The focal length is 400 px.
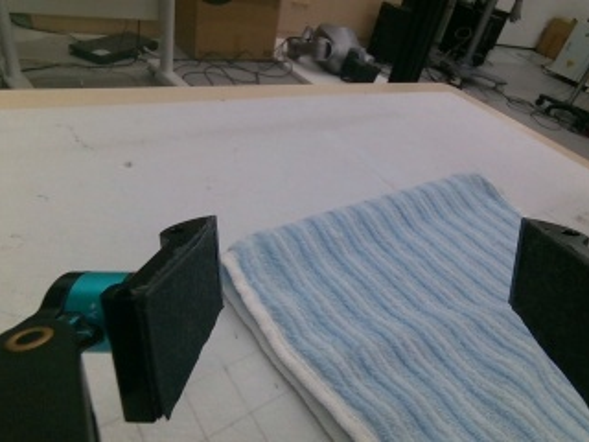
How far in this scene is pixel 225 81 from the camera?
204.9 cm

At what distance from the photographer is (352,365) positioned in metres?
0.192

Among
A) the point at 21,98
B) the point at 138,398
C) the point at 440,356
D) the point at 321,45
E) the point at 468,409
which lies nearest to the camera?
the point at 138,398

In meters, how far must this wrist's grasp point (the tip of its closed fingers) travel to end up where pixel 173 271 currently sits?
0.055

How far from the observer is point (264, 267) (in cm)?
23.0

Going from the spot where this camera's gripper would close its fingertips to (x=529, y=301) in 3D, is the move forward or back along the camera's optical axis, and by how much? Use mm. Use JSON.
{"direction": "back", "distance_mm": 23}

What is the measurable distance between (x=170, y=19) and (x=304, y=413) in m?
1.901

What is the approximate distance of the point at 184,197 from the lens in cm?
26.8

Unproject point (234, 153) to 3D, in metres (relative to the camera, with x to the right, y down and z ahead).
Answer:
(-0.048, -0.054, 0.327)

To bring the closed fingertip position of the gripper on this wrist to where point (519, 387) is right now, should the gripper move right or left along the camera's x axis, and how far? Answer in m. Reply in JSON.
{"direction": "right", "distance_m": 0.096}

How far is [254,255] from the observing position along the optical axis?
0.772ft

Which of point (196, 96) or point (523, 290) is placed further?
point (196, 96)

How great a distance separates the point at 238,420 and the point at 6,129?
0.258m

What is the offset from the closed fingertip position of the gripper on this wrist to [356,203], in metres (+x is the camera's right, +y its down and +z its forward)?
(0.029, -0.020, 0.197)

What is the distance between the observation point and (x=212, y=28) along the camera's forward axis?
2126mm

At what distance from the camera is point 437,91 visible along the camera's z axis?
0.620m

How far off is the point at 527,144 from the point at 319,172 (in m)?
0.354

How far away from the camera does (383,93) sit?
550 millimetres

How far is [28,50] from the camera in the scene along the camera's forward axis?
181.1 cm

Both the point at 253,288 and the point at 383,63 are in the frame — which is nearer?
the point at 253,288

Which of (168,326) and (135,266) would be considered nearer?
(168,326)

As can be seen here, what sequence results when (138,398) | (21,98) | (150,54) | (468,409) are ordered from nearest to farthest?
(138,398)
(468,409)
(21,98)
(150,54)

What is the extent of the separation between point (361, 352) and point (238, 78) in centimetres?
211.0

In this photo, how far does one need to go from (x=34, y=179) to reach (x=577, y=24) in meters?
4.971

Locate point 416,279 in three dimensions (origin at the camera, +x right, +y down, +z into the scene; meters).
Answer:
(0.079, 0.037, 0.251)

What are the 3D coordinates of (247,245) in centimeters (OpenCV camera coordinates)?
(-2.7, 1.5, 23.9)

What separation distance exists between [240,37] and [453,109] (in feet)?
6.370
